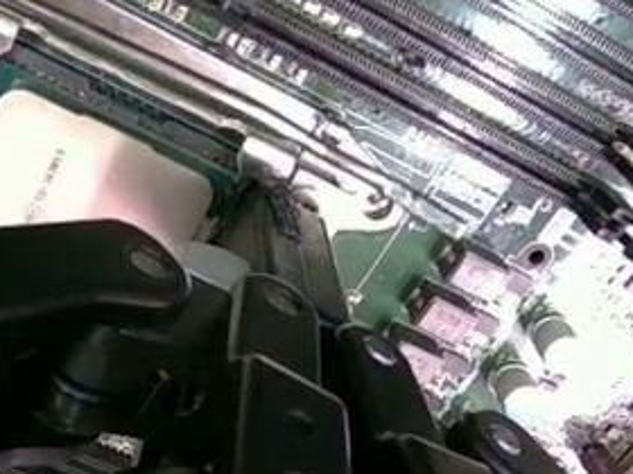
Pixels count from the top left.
* **lens-to-spot at pixel [545, 59] distance:** 0.153 metres
* **est. distance the spot at pixel [534, 407] to the spot at pixel [136, 353]:** 0.099 metres
* **the spot at pixel [455, 32] depth estimate:** 0.150 metres
* **camera range to the spot at pixel [582, 170]:** 0.164 metres
